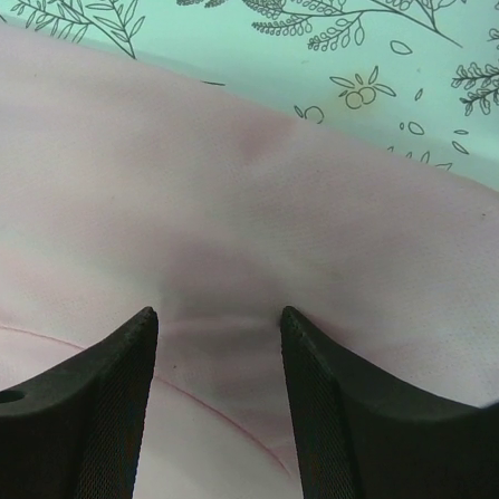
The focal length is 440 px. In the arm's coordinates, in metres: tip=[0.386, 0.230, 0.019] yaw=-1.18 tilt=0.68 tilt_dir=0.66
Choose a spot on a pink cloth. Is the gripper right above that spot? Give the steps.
Pink cloth: pixel (59, 186)
Spot straight below the gripper: (222, 311)
Error right in the picture ≈ -0.060 m
Error up in the picture ≈ 0.043 m
Picture right, in the arm's axes = (cos(yaw), sin(yaw)) = (cos(-1.18), sin(-1.18)) = (0.381, -0.925)
Picture up, in the arm's axes = (-sin(yaw), cos(yaw)) = (0.925, 0.381)
Move = error right × picture right + error up × picture up = -0.060 × (0.381, -0.925) + 0.043 × (0.925, 0.381) = (0.017, 0.072) m
New position = tip + move = (0.386, 0.230) + (0.017, 0.072) = (0.403, 0.302) m
Length of the move = √(0.017² + 0.072²) = 0.074 m
Lined up (within 0.02 m)? 0.074 ≥ 0.02, so no
